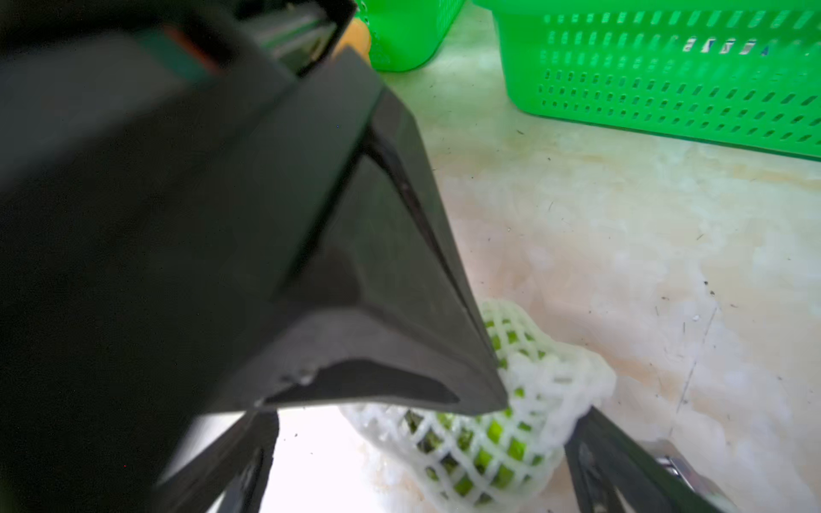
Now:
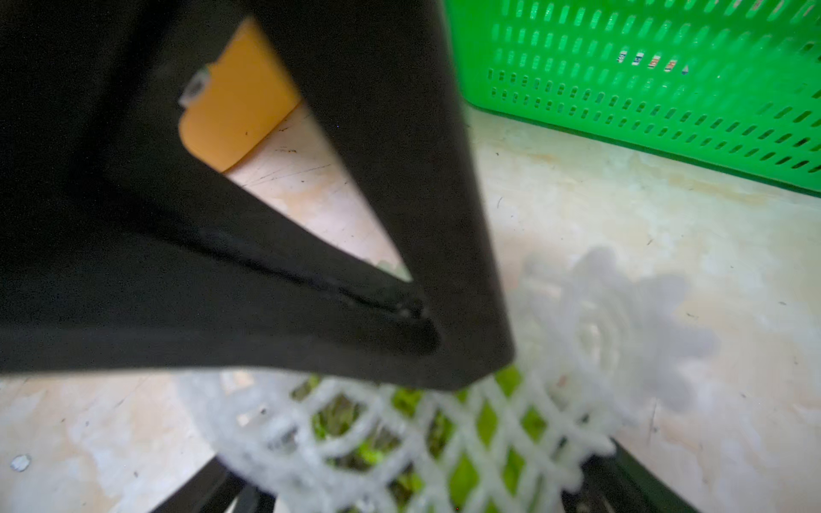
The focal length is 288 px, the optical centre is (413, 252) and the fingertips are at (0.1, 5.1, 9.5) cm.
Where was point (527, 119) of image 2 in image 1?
[578, 121]
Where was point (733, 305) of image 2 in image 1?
[783, 297]
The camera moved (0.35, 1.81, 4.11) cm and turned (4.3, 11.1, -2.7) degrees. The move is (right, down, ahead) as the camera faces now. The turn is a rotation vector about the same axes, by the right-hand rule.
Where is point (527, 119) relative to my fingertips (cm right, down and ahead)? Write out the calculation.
Same point in image 1: (578, 121)
Lens distortion: small
Without the rotation = (578, 121) rotated by (-4.3, -11.1, 2.7) degrees = (512, 162)
Shift in y = 162 − 119 = 43 px
Pixels from centre = 162 − 252 = -90 px
Depth = (focal length × move down − pixels from centre × move ahead) ÷ shift = (288 × 1.81 − (-90) × 4.11) ÷ 43 = (521.28 − (-369.9)) ÷ 43 = 891.18 ÷ 43 = 20.7 cm
Right of the camera ≈ 8.2 cm
Down from the camera ≈ -8.9 cm
From the fingertips = (right, down, depth) − fingertips = (8.2, -8.9, 20.7) − (0.1, 5.1, 9.5) = (8.1, -14.0, 11.2) cm
Would closing now pinch that exact spot? no
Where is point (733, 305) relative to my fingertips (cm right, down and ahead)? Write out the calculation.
Same point in image 1: (783, 297)
Lens distortion: small
Without the rotation = (783, 297) rotated by (-4.3, -11.1, 2.7) degrees = (665, 322)
Shift in x = 665 − 733 = -68 px
Pixels from centre = 665 − 413 = 252 px
Depth = (focal length × move right − pixels from centre × move ahead) ÷ shift = (288 × 0.35 − 252 × 4.11) ÷ (-68) = (100.8 − 1035.72) ÷ (-68) = -934.92 ÷ (-68) = 13.7 cm
Right of the camera ≈ 15.3 cm
Down from the camera ≈ 2.4 cm
From the fingertips = (right, down, depth) − fingertips = (15.3, 2.4, 13.7) − (0.1, 5.1, 9.5) = (15.2, -2.7, 4.2) cm
Would closing now pinch that exact spot? no
